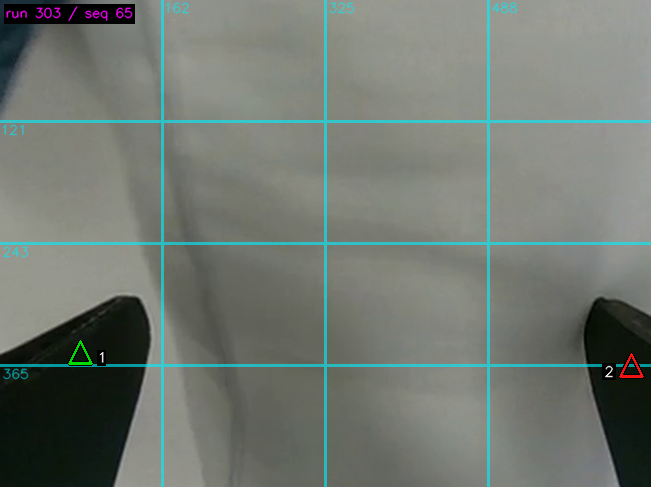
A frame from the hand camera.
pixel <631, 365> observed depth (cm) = 11.9
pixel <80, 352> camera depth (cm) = 11.9
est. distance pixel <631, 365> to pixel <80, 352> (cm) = 9.0
